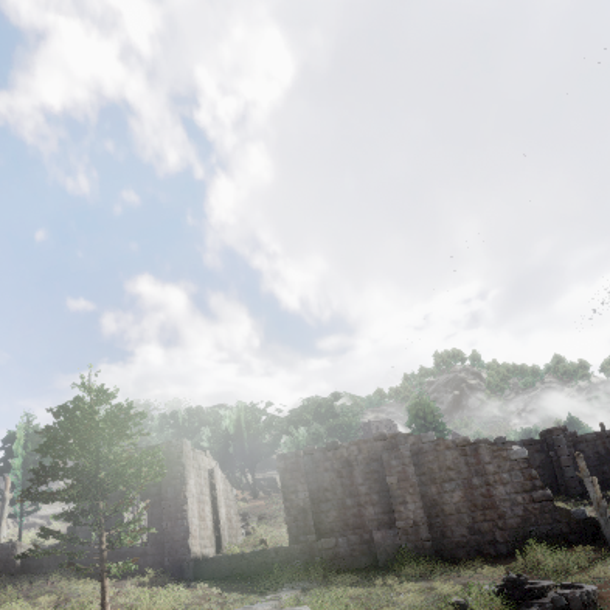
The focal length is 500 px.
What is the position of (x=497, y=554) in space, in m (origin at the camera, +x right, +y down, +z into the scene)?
(8.09, 10.89, 20.49)

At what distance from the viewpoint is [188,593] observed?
16764mm

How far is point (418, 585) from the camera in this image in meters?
17.2

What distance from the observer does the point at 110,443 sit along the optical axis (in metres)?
14.9

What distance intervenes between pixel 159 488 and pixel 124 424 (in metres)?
9.71

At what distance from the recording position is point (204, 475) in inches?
1079

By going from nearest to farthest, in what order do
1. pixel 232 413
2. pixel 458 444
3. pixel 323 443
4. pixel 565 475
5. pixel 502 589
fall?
pixel 502 589, pixel 458 444, pixel 565 475, pixel 323 443, pixel 232 413

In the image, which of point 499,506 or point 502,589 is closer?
point 502,589

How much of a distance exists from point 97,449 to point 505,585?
44.6 ft

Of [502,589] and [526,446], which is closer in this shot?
[502,589]

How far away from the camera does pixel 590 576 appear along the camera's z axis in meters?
16.1

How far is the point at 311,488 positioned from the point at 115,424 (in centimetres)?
1197

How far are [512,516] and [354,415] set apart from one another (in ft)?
150

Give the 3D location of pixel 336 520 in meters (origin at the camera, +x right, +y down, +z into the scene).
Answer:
(1.42, 10.48, 22.32)

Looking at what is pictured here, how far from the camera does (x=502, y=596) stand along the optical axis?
13689mm

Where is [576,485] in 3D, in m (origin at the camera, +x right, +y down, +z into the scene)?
(15.44, 10.82, 28.81)

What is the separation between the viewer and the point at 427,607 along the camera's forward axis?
1471 cm

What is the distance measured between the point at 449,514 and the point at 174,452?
13456mm

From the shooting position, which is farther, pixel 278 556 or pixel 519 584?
pixel 278 556

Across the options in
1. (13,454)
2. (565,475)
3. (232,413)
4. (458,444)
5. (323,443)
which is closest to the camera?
(458,444)

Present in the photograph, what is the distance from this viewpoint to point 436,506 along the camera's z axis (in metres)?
21.8

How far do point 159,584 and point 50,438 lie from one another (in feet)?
31.5

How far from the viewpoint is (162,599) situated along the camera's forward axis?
567 inches
